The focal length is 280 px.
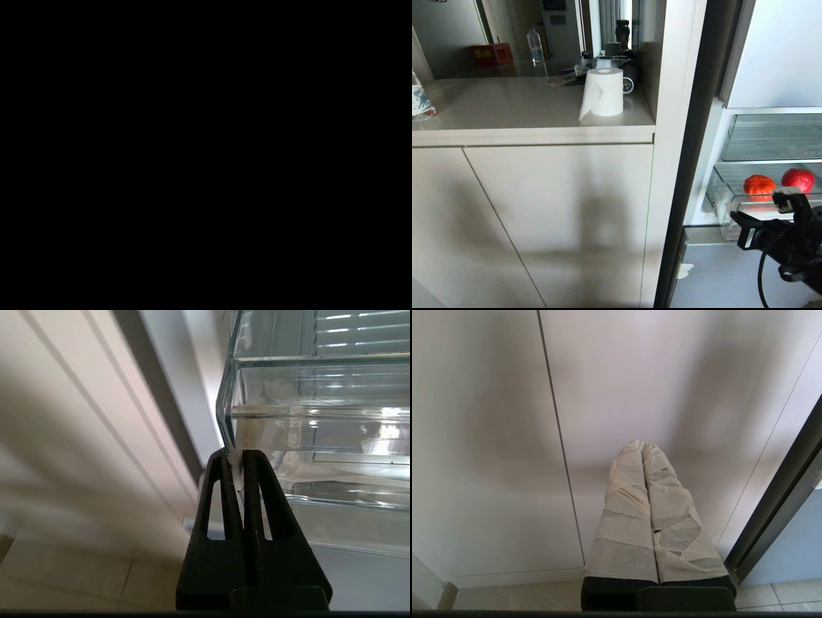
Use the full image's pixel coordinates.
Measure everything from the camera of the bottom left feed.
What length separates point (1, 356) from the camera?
271mm

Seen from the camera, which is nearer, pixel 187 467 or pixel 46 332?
pixel 46 332

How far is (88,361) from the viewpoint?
0.250m

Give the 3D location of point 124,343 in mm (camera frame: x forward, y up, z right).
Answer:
(222, 96, -64)

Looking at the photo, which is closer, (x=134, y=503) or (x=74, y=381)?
(x=74, y=381)

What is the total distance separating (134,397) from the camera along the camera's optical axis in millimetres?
279

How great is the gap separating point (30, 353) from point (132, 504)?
1.226 feet

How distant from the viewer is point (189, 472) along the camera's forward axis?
15.68 inches

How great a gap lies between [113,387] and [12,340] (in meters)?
0.092

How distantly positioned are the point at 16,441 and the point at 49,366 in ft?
0.766

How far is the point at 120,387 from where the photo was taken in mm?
269

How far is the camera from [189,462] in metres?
0.371

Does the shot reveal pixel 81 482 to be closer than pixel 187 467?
No

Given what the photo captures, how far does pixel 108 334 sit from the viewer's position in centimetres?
21.8

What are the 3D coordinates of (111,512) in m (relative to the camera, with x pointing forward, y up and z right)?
(0.654, -0.112, -0.218)

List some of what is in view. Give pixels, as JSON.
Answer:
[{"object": "drawer", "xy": [322, 395]}]

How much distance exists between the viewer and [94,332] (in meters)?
0.219
